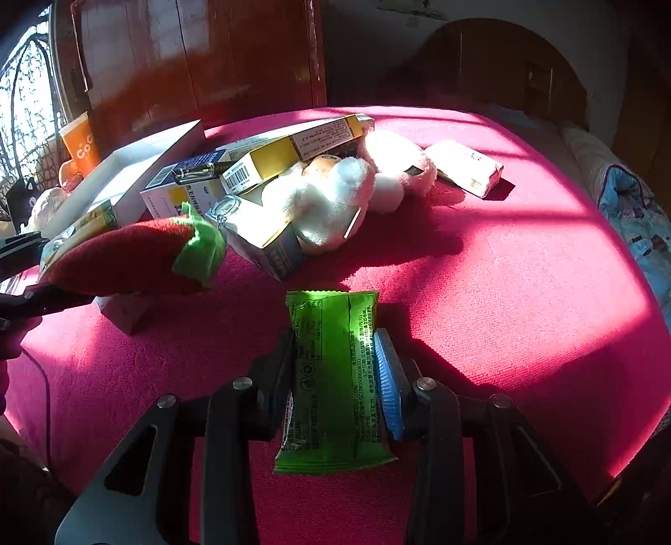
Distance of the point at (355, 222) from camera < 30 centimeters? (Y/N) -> Y.
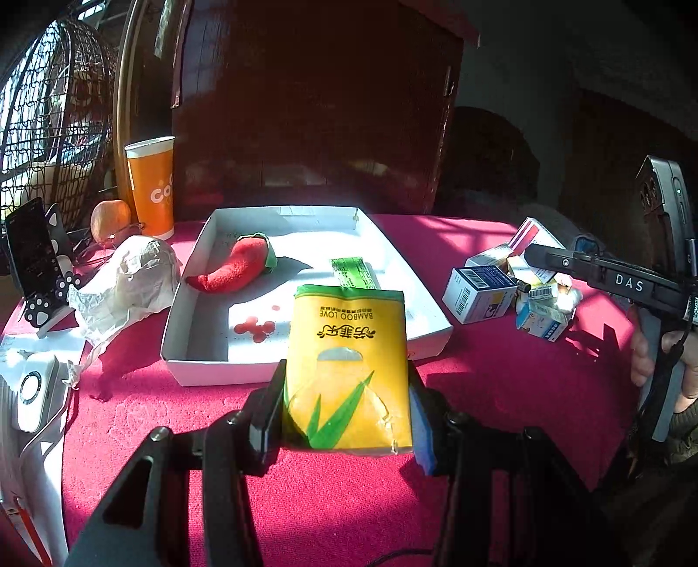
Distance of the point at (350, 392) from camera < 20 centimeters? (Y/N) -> Y.
